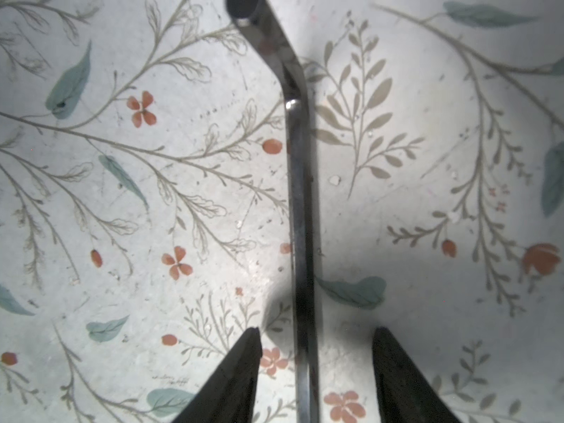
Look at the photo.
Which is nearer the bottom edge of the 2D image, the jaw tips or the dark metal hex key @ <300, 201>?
the jaw tips
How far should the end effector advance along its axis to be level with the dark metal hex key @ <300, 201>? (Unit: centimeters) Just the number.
2.1
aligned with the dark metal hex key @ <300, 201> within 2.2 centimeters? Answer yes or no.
no
